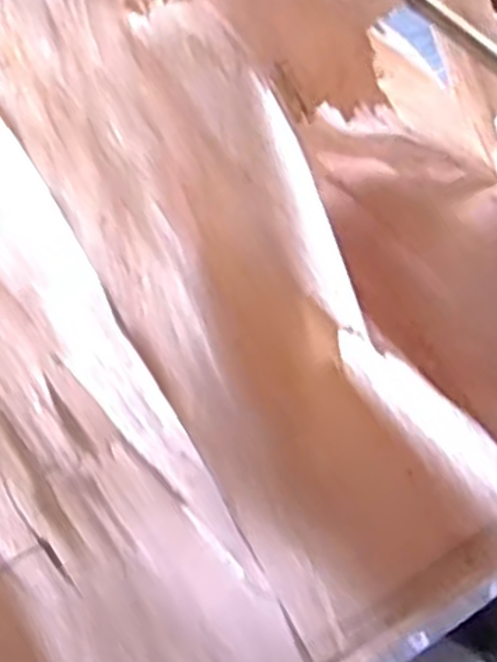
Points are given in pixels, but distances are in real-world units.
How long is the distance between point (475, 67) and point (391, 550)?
37.5 centimetres

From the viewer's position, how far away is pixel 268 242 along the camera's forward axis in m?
0.68

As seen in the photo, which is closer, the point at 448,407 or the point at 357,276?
the point at 448,407

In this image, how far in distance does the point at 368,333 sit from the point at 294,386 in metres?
0.07

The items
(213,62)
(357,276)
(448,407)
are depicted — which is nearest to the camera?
(448,407)

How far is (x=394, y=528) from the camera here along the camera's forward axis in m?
0.55

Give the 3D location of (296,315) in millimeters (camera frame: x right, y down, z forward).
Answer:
(33, -11, 635)

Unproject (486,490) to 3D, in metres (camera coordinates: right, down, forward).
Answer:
(0.141, 0.096, 0.538)

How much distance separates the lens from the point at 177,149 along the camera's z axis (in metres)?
0.76

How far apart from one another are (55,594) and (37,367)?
17.3 cm

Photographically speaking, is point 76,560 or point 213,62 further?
point 213,62

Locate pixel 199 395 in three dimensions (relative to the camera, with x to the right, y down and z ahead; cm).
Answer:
(-3.6, 4.7, 63.8)

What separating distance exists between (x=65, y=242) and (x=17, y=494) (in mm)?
233

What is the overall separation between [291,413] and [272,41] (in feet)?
1.13

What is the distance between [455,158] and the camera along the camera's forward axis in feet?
2.41

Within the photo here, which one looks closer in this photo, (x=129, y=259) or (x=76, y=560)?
(x=76, y=560)

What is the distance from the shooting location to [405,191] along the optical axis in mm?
695

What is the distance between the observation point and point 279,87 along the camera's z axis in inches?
29.20

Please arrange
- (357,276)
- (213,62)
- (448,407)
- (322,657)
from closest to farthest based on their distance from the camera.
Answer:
1. (322,657)
2. (448,407)
3. (357,276)
4. (213,62)

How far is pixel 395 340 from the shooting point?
0.63 meters

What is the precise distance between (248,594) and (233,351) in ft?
0.58

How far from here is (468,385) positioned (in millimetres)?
597

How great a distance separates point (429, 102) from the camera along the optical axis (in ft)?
2.48
